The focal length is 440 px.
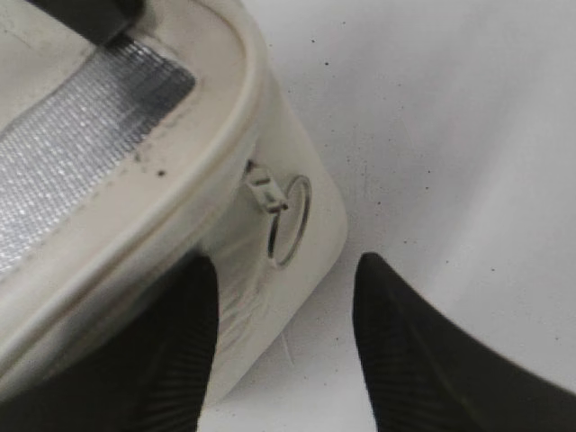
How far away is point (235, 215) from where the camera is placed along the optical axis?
0.357 feet

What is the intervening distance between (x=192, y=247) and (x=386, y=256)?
0.128m

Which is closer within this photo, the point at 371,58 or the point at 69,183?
the point at 69,183

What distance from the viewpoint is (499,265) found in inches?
7.62

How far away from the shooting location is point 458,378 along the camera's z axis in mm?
66

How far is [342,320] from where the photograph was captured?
0.200 metres

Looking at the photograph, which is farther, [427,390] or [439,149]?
[439,149]

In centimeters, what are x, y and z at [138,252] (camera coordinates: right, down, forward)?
(-2.9, 1.0, 8.4)

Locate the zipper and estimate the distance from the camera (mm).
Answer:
(269, 193), 114 mm

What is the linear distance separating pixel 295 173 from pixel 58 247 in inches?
2.56

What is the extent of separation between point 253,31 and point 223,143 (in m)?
0.024

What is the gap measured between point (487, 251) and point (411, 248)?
0.032m

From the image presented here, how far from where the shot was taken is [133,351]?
76mm

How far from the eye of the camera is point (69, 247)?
0.084 meters

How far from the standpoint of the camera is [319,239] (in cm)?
17.2

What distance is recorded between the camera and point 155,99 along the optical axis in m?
0.095

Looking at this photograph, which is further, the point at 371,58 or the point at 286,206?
the point at 371,58

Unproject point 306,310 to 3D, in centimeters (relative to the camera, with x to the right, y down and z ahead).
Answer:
(0.8, 5.1, 20.6)
